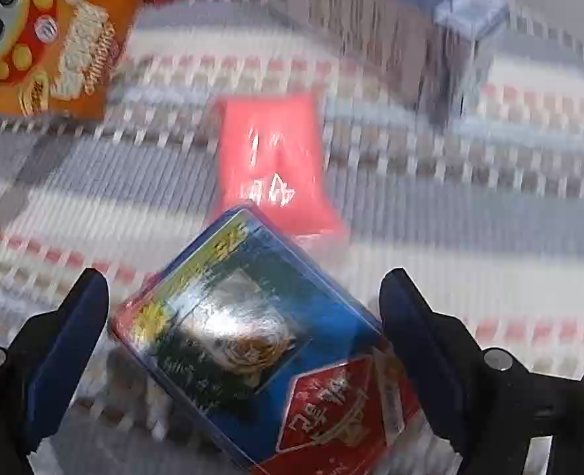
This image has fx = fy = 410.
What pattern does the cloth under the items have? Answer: The cloth has woven stripes in grey and white, with rows of small reddish and brown dashes.
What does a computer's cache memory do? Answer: It keeps recently or often used data close to the processor so it can be reached faster.
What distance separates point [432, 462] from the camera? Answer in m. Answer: 0.116 m
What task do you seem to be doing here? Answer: I seem to be reaching with my gripper to pick up a packaged item from a cloth-covered surface.
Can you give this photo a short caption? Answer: Gripper above packages on striped cloth
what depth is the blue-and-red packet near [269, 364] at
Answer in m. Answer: 0.111 m
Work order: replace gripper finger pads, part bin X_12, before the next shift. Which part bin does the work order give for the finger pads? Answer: Bin X_12
